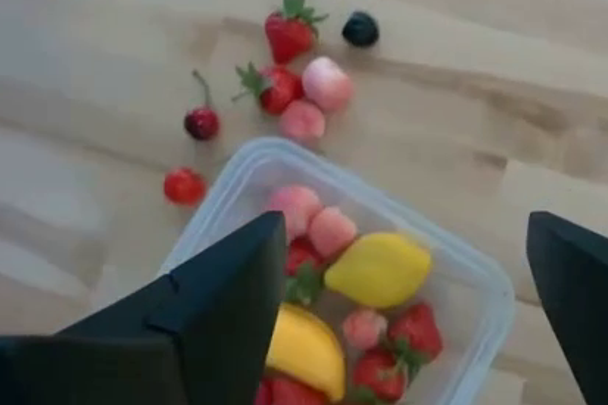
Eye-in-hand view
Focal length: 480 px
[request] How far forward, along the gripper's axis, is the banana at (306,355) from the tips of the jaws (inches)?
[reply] about 4.6 in
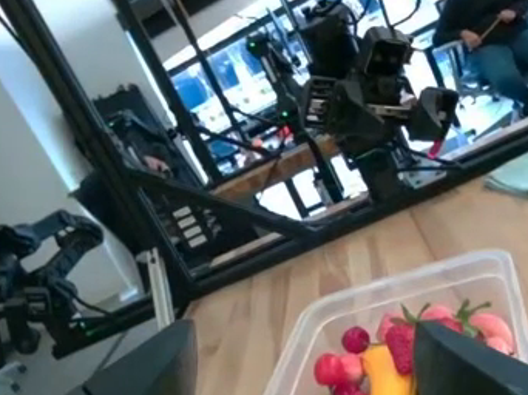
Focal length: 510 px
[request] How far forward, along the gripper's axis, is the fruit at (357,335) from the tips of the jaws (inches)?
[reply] about 10.4 in
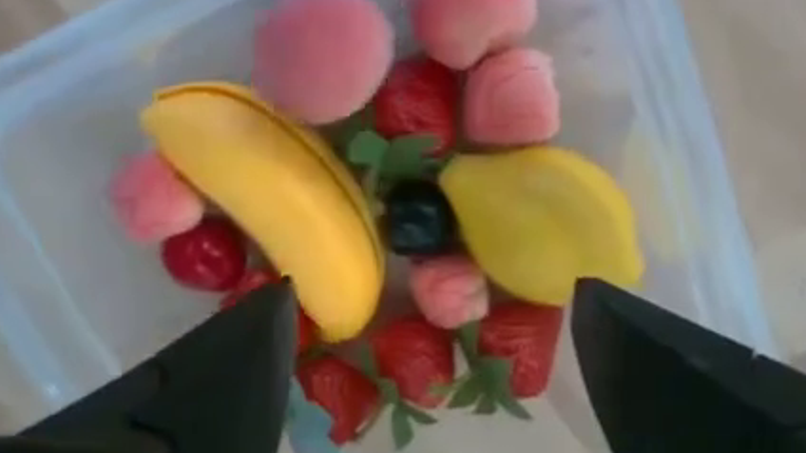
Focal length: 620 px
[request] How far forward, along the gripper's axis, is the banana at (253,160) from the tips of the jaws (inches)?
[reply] about 2.5 in
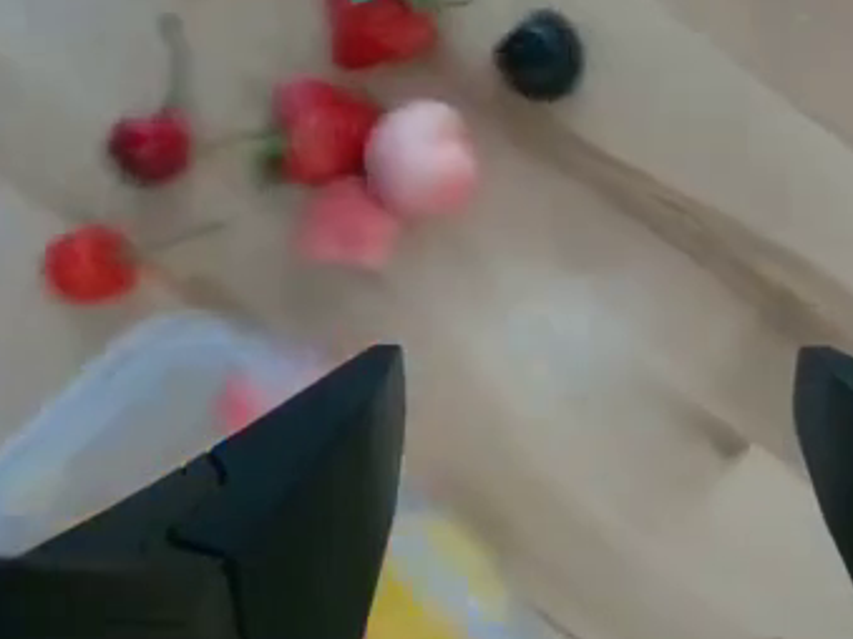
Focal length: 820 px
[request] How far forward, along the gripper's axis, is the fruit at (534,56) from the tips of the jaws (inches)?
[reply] about 5.7 in
